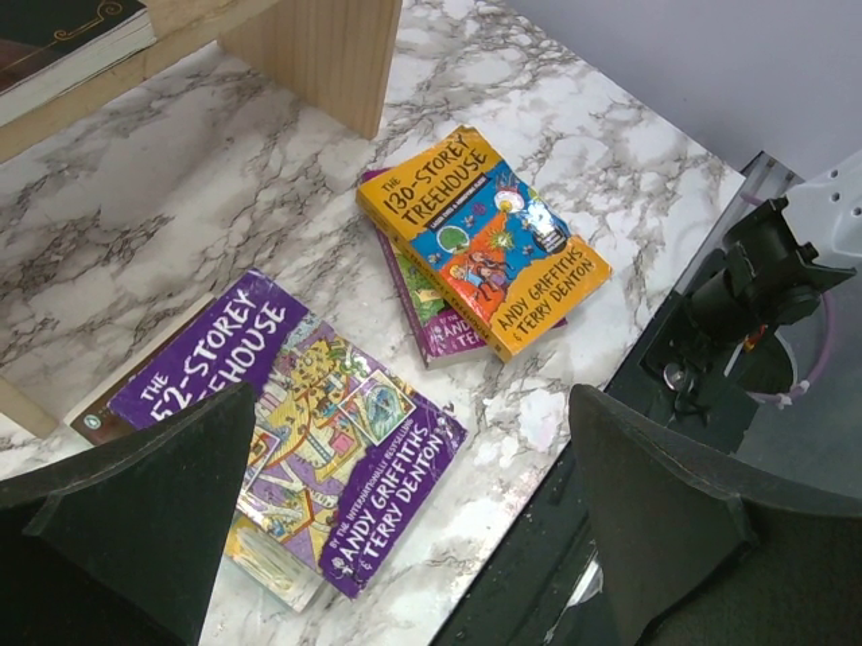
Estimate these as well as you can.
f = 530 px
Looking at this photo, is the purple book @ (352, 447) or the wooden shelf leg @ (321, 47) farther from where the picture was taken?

wooden shelf leg

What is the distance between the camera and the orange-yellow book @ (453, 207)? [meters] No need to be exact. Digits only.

0.47

